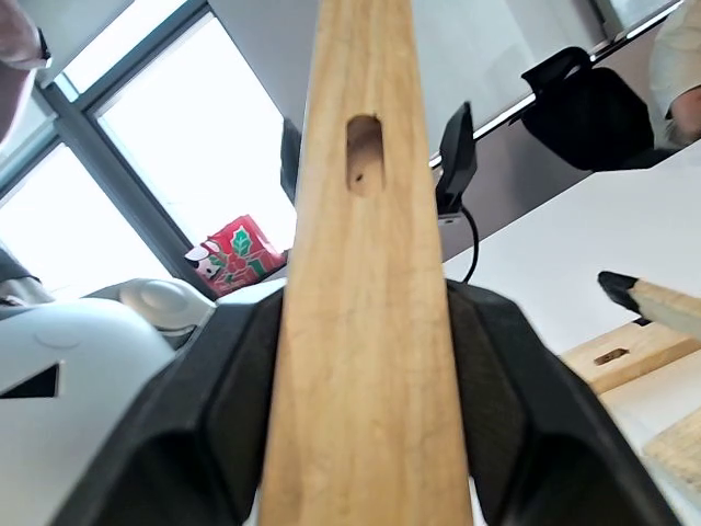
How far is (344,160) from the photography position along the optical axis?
0.316 feet

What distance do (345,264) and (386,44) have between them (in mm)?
84

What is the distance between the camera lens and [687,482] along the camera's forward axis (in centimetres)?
19.1

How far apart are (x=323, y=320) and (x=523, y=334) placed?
42 millimetres

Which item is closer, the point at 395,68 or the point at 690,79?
the point at 395,68

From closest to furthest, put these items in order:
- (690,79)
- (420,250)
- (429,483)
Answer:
(429,483) → (420,250) → (690,79)

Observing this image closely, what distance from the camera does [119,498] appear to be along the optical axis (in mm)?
47

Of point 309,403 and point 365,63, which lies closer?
point 309,403

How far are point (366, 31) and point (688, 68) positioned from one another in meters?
1.050

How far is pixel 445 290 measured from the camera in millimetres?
81

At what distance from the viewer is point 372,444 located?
0.066m

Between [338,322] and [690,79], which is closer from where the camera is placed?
[338,322]

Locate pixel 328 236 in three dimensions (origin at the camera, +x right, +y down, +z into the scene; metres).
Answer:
(-0.007, -0.011, 0.087)

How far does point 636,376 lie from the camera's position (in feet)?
0.969

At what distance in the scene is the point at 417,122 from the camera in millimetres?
102

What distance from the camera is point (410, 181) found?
0.094 m

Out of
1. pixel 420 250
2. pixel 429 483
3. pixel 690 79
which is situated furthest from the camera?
pixel 690 79

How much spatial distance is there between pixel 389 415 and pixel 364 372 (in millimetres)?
10

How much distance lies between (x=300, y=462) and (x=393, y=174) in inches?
2.97

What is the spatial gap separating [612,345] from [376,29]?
1.158 ft

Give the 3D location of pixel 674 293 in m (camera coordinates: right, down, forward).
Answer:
(0.158, 0.007, 0.163)

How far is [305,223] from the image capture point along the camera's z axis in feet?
0.293

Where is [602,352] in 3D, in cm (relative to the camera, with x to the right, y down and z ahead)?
(24.0, 7.1, 32.3)
